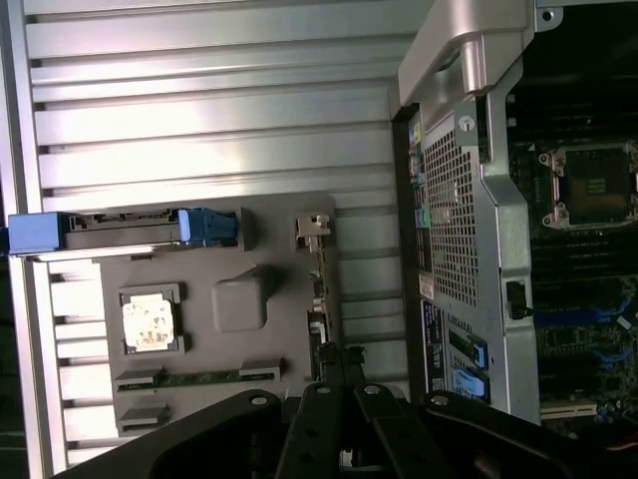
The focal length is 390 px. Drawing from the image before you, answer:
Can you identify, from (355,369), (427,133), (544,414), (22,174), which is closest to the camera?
(355,369)

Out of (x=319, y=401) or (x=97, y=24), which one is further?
(x=97, y=24)

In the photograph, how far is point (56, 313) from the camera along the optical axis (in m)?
0.363

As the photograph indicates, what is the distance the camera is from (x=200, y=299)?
1.174 ft

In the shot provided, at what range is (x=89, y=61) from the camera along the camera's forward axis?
0.359m

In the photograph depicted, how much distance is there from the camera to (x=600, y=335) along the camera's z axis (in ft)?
1.161

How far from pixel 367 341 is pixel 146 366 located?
0.204 meters

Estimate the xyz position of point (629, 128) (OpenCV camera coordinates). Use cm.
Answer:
(27.8, -10.4, 34.6)

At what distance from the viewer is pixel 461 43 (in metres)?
0.206

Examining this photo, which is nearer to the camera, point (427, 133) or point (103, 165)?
point (427, 133)

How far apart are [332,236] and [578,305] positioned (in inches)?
9.12

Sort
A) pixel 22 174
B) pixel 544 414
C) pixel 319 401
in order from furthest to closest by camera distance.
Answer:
pixel 22 174
pixel 544 414
pixel 319 401

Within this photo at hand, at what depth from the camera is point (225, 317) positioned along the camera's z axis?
221 millimetres

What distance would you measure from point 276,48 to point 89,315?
0.304m

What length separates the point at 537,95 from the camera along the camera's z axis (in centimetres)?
34.5

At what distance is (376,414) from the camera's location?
9.5 centimetres

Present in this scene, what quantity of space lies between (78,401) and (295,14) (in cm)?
41.5

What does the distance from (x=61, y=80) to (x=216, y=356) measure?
0.293m

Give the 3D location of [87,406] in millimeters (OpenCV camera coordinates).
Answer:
(-218, 153, 367)

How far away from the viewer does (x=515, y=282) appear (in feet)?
0.656

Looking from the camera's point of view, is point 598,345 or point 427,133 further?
point 598,345

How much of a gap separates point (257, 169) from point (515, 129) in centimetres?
23.3

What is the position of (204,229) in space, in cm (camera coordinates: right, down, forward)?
(-6.2, -0.8, 21.5)
